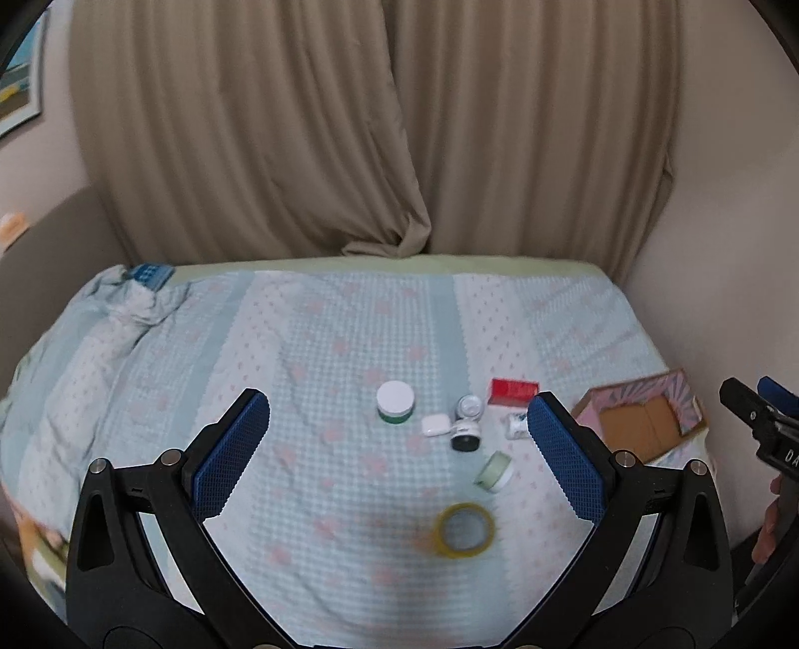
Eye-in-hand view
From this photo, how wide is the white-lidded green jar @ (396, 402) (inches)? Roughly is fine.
That'd be about 3 in.
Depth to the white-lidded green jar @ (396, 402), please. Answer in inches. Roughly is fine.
21 in, roughly.
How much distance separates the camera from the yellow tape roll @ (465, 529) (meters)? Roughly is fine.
That's 0.41 m.
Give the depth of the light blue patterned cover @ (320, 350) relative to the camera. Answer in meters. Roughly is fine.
Roughly 0.66 m.
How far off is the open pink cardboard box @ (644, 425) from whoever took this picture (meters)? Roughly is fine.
0.52 m, roughly.
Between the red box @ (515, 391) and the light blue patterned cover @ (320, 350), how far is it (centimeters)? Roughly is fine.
About 42 cm.
